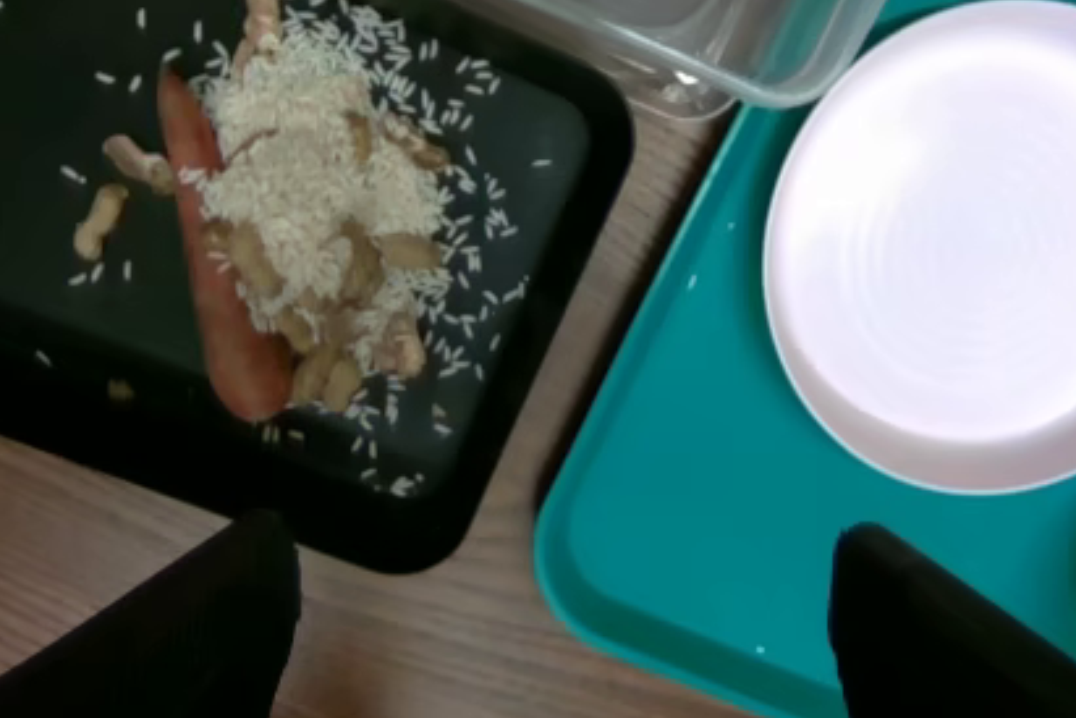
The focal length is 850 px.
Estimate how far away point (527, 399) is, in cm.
33.0
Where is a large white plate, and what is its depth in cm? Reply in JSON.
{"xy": [998, 245], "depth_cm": 33.4}
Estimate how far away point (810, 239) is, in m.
0.324
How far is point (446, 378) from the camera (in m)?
0.324
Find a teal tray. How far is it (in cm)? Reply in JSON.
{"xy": [708, 493], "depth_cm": 34.1}
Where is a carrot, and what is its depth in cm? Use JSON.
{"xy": [247, 368], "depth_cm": 29.2}
